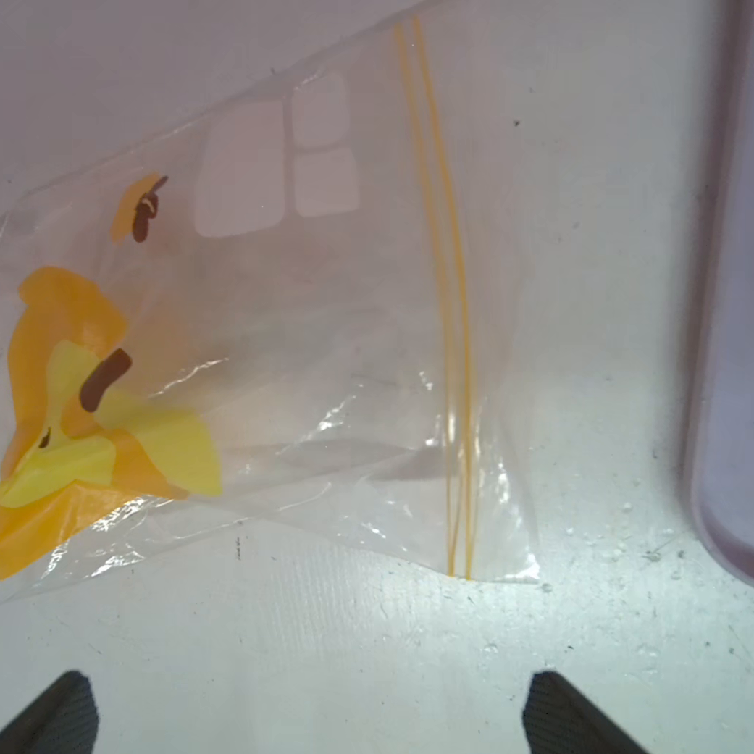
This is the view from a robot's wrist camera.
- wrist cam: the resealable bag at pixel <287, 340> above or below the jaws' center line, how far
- 1.1 inches up
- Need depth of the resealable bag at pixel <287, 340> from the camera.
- 7.7 inches
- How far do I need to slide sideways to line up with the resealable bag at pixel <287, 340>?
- 0.3 inches to the left
